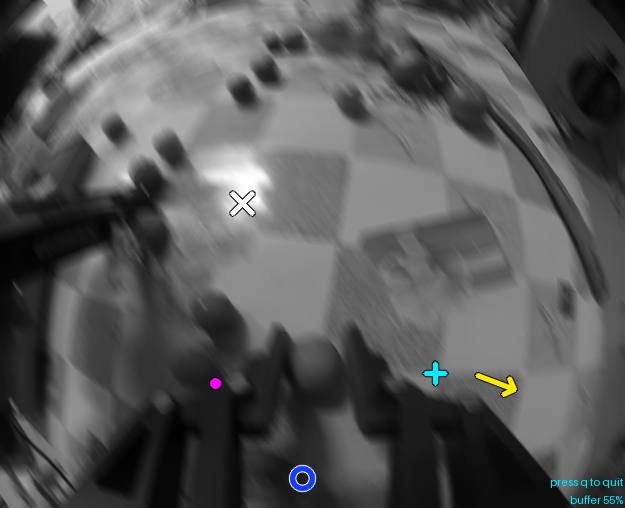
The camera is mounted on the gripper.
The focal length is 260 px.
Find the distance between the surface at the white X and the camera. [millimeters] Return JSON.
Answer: {"estimate_mm": 155}
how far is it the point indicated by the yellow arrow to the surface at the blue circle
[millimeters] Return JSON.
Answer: {"estimate_mm": 138}
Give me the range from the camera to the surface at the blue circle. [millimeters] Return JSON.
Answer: {"estimate_mm": 99}
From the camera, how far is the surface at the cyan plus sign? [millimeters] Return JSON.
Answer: {"estimate_mm": 116}
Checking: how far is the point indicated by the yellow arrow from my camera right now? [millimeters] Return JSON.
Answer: {"estimate_mm": 105}
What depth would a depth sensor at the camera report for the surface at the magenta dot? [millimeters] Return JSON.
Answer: {"estimate_mm": 120}
